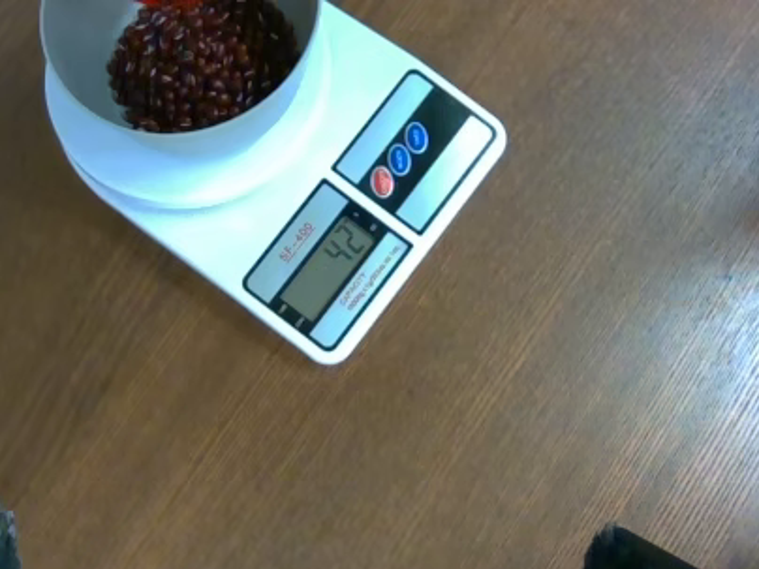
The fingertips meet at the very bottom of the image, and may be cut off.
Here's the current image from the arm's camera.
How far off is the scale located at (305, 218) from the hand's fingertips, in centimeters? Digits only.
22.6

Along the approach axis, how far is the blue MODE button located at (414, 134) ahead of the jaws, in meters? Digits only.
0.250

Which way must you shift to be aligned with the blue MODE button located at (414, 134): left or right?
right

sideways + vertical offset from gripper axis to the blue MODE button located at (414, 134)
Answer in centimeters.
right: 5.3, up: 3.0

